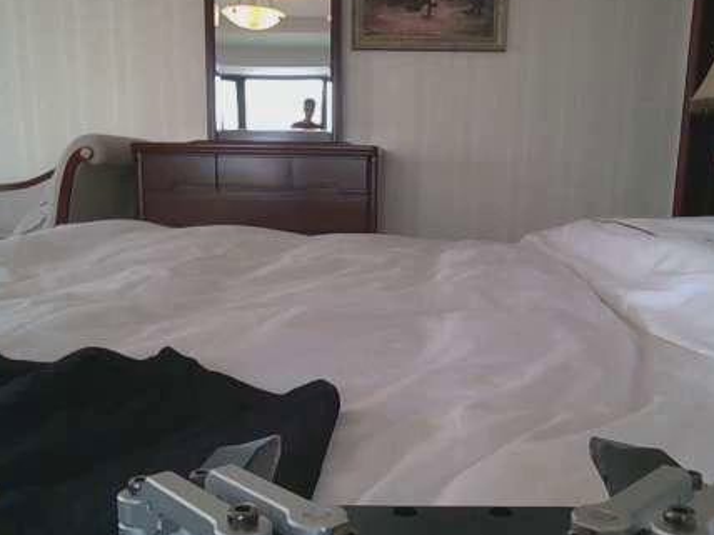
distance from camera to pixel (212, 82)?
3468 millimeters from the camera.
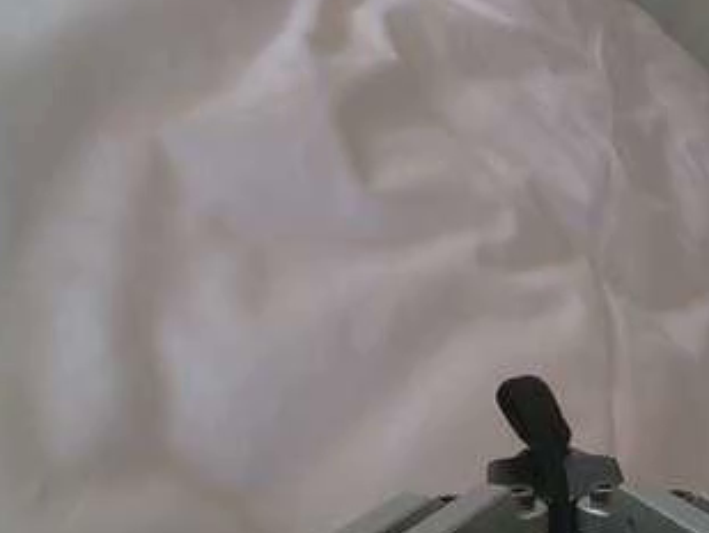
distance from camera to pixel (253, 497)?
250 millimeters from the camera.
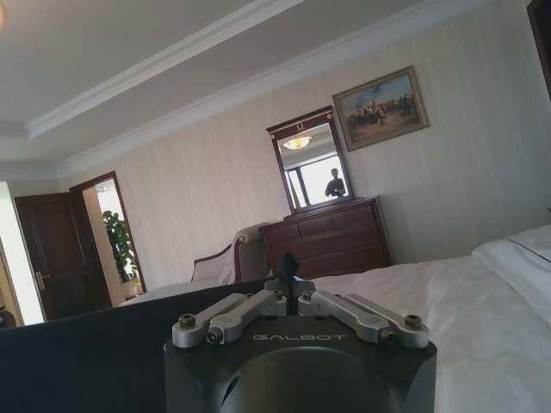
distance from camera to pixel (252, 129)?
3798 millimeters from the camera.
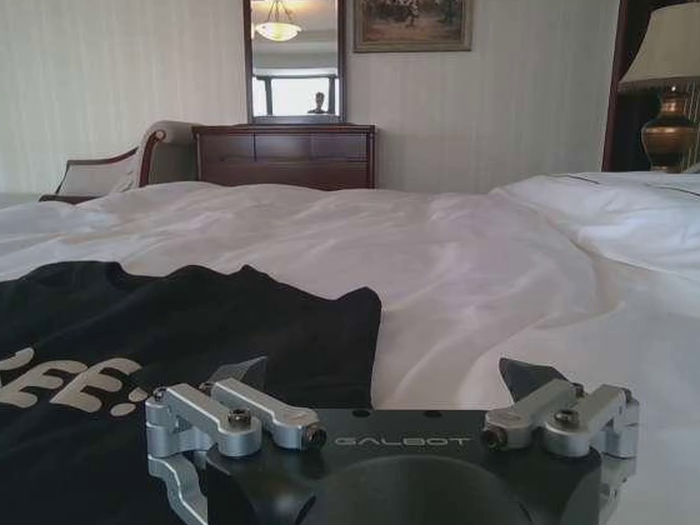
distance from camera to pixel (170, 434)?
168 millimeters from the camera.
